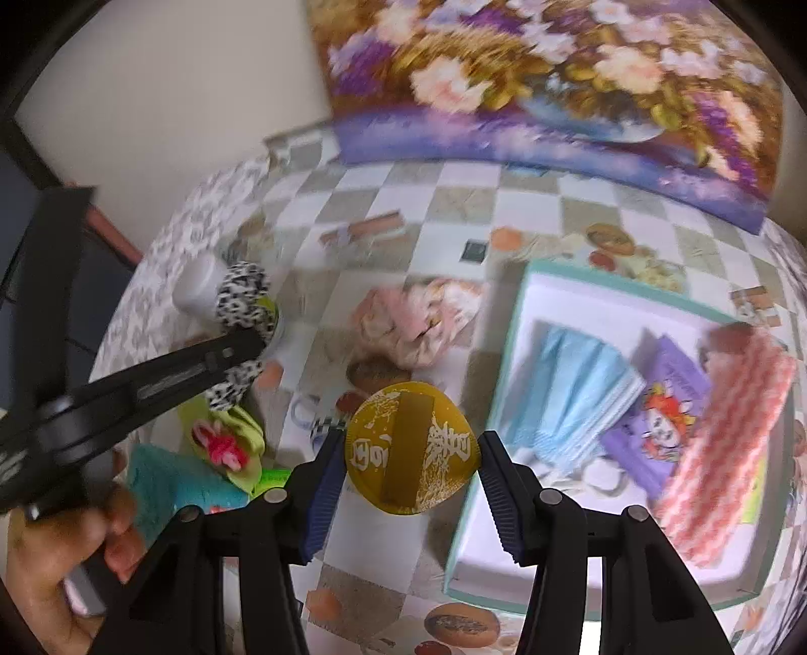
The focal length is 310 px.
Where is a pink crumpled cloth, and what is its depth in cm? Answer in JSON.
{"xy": [419, 323], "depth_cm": 20.4}
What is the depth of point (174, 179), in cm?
55.3
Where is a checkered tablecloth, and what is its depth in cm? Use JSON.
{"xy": [403, 201], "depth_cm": 29.9}
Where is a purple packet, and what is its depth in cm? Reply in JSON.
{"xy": [661, 403], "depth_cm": 14.8}
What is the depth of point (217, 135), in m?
0.425
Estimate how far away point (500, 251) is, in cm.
24.7
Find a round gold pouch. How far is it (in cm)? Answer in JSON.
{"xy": [410, 449], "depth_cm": 10.7}
